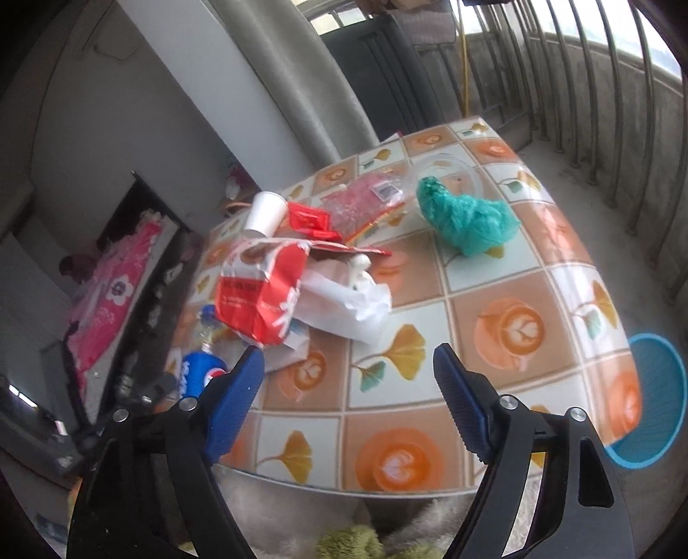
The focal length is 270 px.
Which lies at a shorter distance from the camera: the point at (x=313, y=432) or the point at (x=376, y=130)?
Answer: the point at (x=313, y=432)
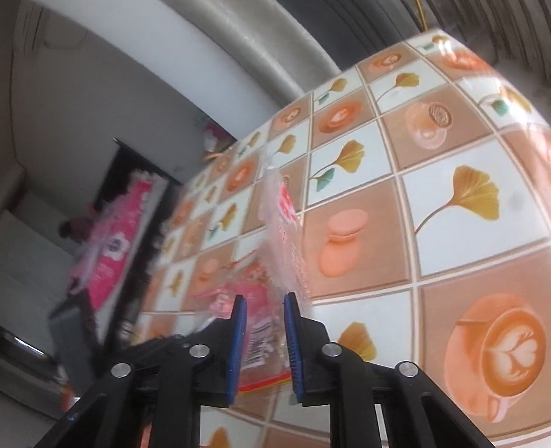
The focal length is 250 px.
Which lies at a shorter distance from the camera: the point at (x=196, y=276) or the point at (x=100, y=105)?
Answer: the point at (x=196, y=276)
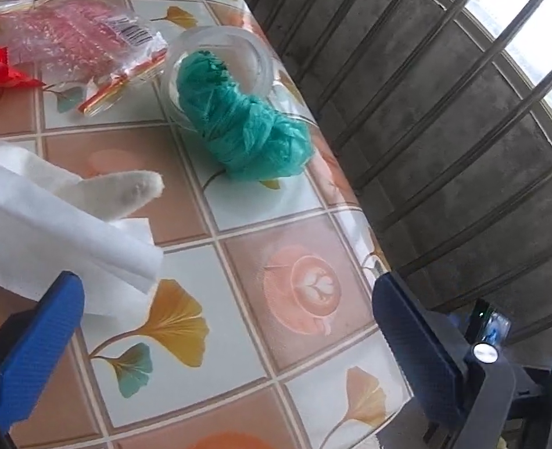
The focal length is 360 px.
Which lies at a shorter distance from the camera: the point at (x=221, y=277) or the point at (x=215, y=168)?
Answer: the point at (x=221, y=277)
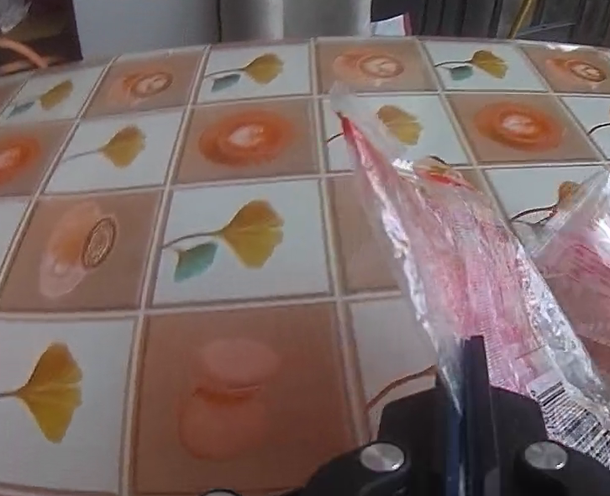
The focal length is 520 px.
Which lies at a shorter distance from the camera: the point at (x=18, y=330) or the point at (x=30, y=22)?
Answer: the point at (x=18, y=330)
